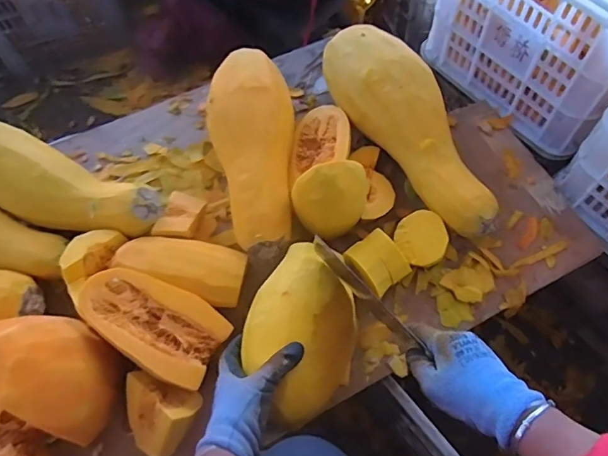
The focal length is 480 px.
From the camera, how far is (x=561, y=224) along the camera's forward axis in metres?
0.73

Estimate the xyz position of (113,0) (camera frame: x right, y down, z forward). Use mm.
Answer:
(-443, -534, 1166)

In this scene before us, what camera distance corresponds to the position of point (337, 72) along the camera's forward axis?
73.4 cm

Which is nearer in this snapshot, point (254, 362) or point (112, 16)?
point (254, 362)

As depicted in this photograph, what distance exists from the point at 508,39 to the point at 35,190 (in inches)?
29.11

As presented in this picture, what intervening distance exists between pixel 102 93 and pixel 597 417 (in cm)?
130.7

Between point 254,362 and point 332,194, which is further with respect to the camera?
point 332,194

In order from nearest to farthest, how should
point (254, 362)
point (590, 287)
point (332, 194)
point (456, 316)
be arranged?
point (254, 362) < point (332, 194) < point (456, 316) < point (590, 287)

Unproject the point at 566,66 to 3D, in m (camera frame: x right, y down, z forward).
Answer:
(0.383, -0.235, 0.674)

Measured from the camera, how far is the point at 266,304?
0.58 meters

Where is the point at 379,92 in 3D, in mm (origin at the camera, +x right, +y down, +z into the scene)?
(111, -197, 692)

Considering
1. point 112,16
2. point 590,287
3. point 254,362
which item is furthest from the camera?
point 112,16

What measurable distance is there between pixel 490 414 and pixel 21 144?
70.6 cm

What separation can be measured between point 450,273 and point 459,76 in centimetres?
38.6

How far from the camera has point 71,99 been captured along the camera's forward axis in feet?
3.96

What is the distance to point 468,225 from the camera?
667mm

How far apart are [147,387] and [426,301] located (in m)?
0.39

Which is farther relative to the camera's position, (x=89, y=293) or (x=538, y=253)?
(x=538, y=253)

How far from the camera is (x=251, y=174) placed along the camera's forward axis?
67.7 centimetres

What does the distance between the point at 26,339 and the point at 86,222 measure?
229 mm

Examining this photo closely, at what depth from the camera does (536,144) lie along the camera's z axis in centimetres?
79.9

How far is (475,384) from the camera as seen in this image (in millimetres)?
441

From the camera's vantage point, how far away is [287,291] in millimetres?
576
